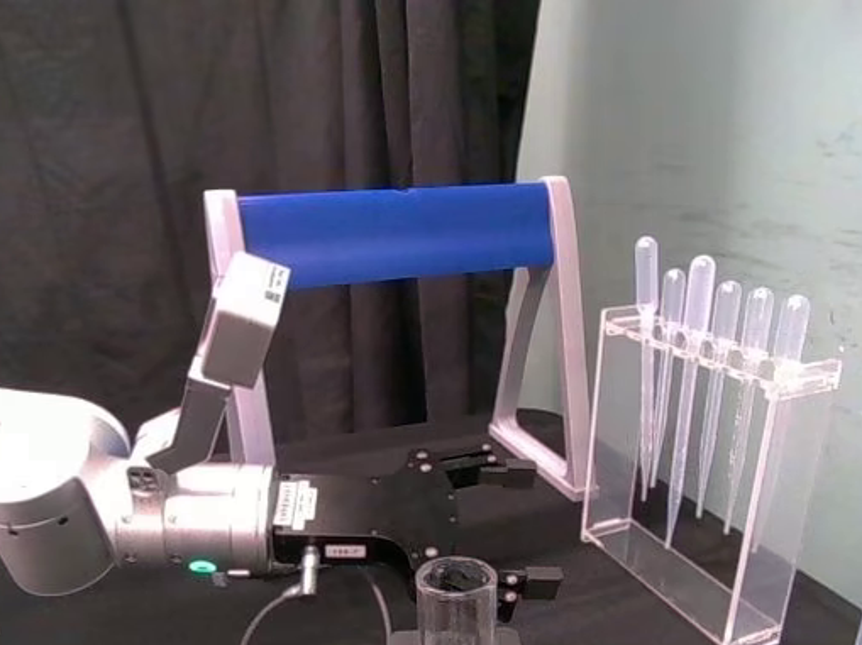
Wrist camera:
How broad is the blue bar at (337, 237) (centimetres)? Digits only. 6.9
